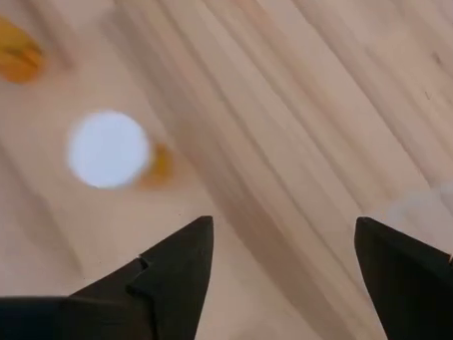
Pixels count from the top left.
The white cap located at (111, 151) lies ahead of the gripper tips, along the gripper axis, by 8.2 cm.
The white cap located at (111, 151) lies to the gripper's left.
